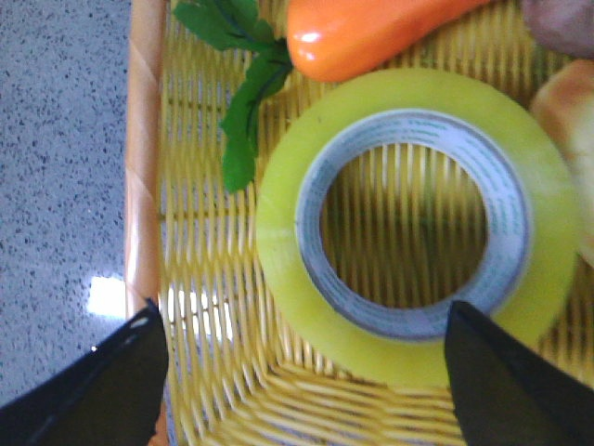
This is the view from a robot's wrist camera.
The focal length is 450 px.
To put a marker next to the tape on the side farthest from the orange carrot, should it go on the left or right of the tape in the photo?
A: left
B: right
B
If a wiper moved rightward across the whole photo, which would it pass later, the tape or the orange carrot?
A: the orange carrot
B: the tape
B
